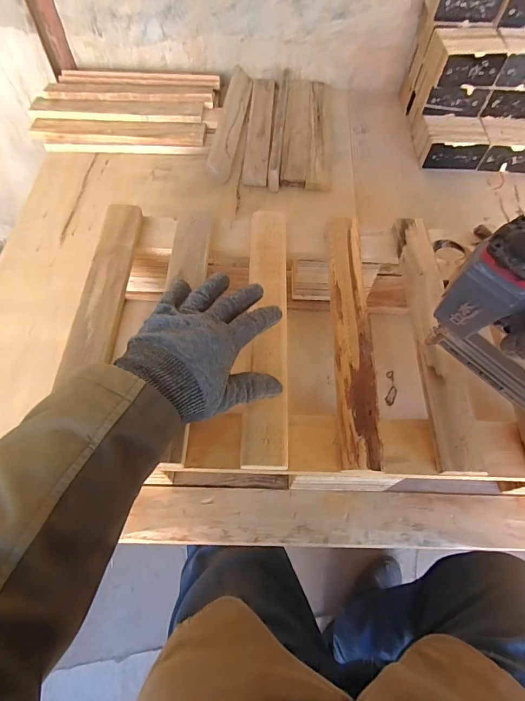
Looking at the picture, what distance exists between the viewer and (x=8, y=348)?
572 mm

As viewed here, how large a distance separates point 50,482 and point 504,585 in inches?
24.75

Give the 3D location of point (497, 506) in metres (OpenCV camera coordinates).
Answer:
(0.294, 0.195, 0.487)

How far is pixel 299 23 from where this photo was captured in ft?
2.687

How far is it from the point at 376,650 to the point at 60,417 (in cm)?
78.1

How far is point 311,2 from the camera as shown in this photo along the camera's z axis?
0.786 m

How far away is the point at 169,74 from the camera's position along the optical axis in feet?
2.830

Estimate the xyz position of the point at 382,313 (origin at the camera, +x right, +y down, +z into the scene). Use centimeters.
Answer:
(19.7, -6.1, 63.6)

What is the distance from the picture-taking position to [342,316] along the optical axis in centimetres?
47.0

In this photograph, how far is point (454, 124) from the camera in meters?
0.778

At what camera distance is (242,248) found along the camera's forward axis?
1.787ft

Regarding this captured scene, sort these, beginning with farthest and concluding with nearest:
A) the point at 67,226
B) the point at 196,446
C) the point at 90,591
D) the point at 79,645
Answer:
1. the point at 79,645
2. the point at 67,226
3. the point at 196,446
4. the point at 90,591

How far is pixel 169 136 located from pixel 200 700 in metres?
0.900

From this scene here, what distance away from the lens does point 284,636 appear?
49.9 cm

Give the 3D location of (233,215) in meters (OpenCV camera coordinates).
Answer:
(-0.055, -0.251, 0.726)

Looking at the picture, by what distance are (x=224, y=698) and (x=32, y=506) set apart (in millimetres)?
337

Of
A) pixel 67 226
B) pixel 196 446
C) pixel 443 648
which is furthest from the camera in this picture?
pixel 67 226

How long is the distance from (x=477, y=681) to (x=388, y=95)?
1.105 meters

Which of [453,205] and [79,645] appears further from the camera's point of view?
[79,645]

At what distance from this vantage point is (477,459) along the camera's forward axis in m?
0.399

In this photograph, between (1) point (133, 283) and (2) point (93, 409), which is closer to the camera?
(2) point (93, 409)

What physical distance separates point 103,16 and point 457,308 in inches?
37.69

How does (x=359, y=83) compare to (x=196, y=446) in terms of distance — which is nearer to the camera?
(x=196, y=446)
